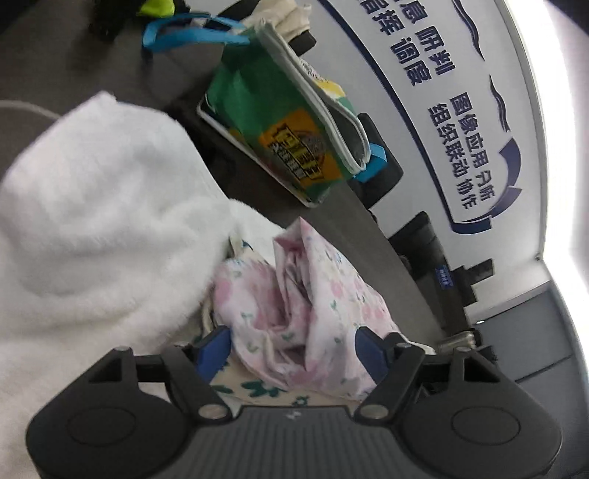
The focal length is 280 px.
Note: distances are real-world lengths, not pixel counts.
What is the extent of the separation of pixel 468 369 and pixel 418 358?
0.80 inches

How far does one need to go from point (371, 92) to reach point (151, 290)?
2.403m

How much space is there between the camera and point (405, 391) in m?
0.069

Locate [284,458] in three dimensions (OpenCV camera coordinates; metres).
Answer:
(-0.002, 0.038, 0.045)

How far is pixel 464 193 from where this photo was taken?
256.2 cm

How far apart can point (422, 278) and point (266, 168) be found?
5.366ft

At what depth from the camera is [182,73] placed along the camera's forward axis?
1.191 feet

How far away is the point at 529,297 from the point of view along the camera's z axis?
10.585 ft

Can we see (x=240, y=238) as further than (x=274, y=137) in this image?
No

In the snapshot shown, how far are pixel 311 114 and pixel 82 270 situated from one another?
33.2 centimetres

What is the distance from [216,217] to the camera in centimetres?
24.5

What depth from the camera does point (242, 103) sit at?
329 millimetres

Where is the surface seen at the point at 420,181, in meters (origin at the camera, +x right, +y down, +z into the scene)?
(1.304, -0.885, 2.530)

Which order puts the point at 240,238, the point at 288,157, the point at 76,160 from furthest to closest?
1. the point at 288,157
2. the point at 240,238
3. the point at 76,160

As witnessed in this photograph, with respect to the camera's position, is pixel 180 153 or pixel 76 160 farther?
pixel 180 153

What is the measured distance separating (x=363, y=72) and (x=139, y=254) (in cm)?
235.0

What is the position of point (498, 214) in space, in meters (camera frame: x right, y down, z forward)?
(2.565, -0.670, 2.702)

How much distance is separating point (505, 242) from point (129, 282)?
423.0cm

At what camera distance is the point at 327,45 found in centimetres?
161.3

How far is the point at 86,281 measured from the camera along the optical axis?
4.99 inches

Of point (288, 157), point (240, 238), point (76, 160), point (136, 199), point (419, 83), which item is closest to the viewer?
point (76, 160)

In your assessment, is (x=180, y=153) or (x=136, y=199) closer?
(x=136, y=199)

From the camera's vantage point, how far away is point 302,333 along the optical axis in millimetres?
163
